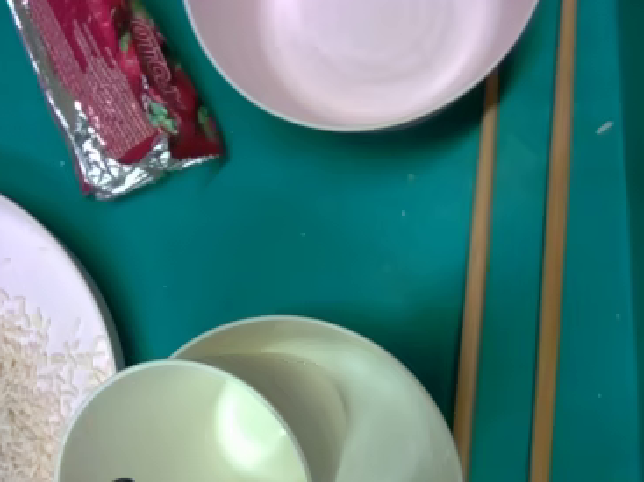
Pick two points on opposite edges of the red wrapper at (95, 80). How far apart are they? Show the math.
Actual span ≈ 5.1 cm
Edges: (47, 100), (166, 52)
Span in pixels = sqrt((166 - 47)^2 + (100 - 52)^2) = 128 px
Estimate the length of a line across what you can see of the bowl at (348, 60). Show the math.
Actual span ≈ 9.2 cm
Edges: (213, 61), (499, 61)
Span in pixels = 499 - 213 = 286 px
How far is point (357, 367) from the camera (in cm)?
20.1
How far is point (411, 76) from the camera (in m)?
0.207
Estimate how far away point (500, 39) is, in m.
0.177
